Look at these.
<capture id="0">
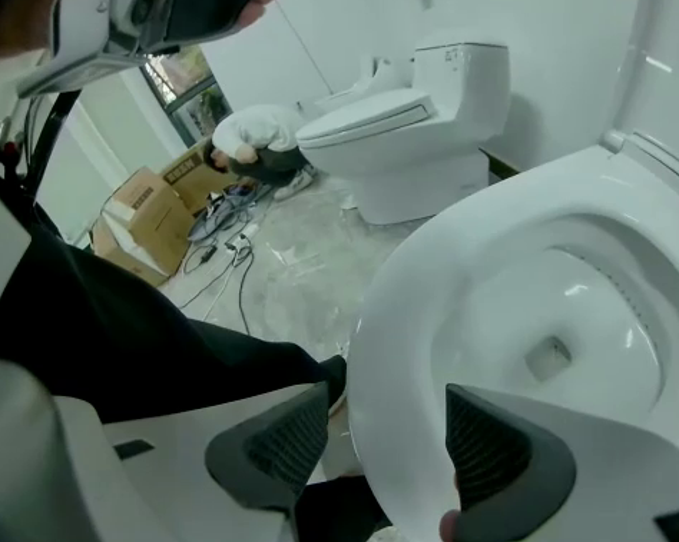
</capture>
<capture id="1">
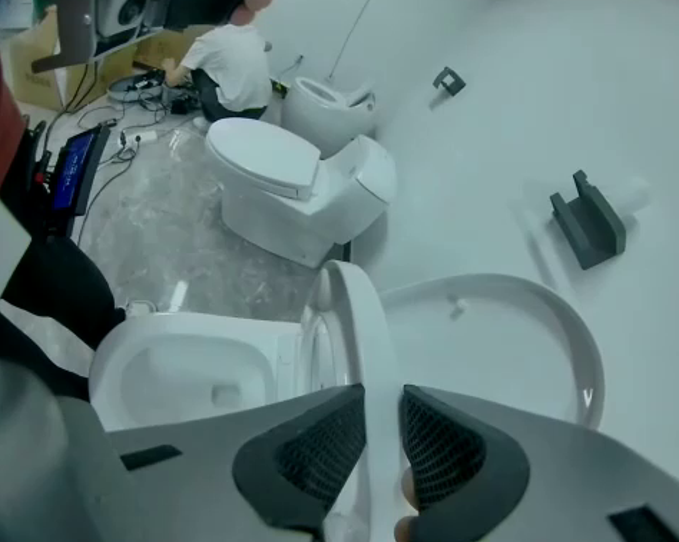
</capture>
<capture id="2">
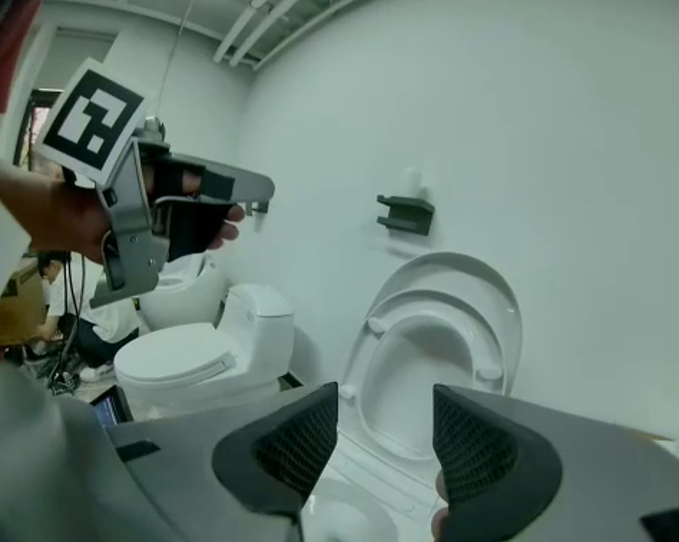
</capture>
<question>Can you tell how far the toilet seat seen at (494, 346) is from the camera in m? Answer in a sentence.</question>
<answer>The toilet seat seen at (494, 346) has a depth from the camera of 0.325 m.</answer>
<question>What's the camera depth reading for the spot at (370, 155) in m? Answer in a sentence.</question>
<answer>The photo places the spot at (370, 155) at a depth of 0.795 m.</answer>
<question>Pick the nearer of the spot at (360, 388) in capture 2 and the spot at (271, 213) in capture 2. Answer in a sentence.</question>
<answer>Of the spot at (360, 388) in capture 2 and the spot at (271, 213) in capture 2, the lower depth value goes to the spot at (360, 388) in capture 2.</answer>
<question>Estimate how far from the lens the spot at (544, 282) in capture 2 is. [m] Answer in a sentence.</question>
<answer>From the lens, the spot at (544, 282) in capture 2 is about 0.386 m away.</answer>
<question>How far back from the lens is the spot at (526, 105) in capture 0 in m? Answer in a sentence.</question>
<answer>The z-distance from the camera to the spot at (526, 105) in capture 0 is 0.477 m.</answer>
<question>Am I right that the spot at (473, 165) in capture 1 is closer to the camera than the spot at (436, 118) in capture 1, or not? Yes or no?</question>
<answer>Yes.</answer>
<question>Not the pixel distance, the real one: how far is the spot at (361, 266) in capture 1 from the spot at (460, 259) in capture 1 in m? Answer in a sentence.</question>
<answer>A string stretched from the spot at (361, 266) in capture 1 to the spot at (460, 259) in capture 1 would measure 0.568 m.</answer>
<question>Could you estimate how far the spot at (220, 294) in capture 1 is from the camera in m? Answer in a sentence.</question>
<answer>The spot at (220, 294) in capture 1 has a depth from the camera of 0.862 m.</answer>
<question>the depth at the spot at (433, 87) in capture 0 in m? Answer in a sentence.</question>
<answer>The spot at (433, 87) in capture 0 has a depth from the camera of 0.560 m.</answer>
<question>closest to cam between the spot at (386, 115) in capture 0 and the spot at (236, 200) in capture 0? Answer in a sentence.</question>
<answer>For the spot at (386, 115) in capture 0 versus the spot at (236, 200) in capture 0, closer to the camera is the spot at (386, 115) in capture 0.</answer>
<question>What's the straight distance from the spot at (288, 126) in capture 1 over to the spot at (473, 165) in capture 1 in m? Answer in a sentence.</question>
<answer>The real-world distance between the spot at (288, 126) in capture 1 and the spot at (473, 165) in capture 1 is approximately 1.302 m.</answer>
